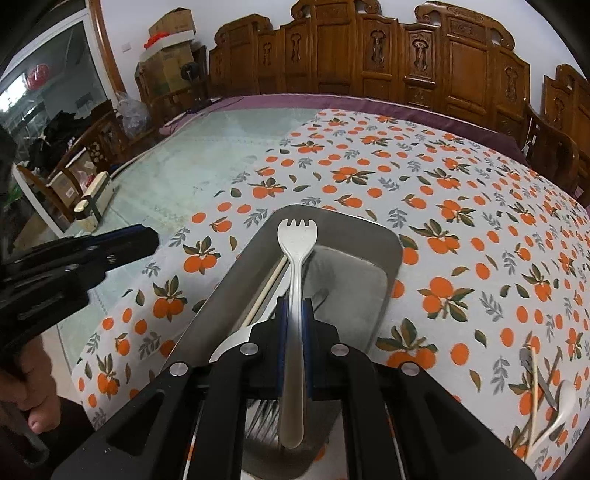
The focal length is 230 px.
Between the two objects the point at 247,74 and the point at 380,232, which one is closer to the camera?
the point at 380,232

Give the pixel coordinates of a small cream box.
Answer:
(94, 207)

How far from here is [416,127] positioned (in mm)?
420

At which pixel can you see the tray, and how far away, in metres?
(383, 240), 0.187 metres

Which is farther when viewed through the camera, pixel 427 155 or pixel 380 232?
pixel 427 155

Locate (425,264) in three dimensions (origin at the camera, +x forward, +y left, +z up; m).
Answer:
(0.211, -0.139, -0.016)

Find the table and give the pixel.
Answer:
[206, 155]

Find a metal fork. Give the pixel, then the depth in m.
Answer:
[297, 236], 0.161 m

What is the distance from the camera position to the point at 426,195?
27.4cm

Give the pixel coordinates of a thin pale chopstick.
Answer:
[270, 283]

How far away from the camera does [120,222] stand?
1.221 feet

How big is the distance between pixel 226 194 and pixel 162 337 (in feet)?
0.745

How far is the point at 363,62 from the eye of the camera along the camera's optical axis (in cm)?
82.9

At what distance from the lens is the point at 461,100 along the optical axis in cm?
66.9

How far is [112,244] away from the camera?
101mm

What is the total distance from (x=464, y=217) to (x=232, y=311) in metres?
0.303

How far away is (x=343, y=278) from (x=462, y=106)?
44.06 inches

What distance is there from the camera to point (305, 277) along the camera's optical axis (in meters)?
0.222

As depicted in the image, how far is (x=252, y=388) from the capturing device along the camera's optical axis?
0.215 feet

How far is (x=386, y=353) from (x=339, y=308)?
0.059 meters

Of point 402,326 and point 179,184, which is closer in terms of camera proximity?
point 402,326

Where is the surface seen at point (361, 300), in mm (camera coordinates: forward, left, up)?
(199, -62, -46)
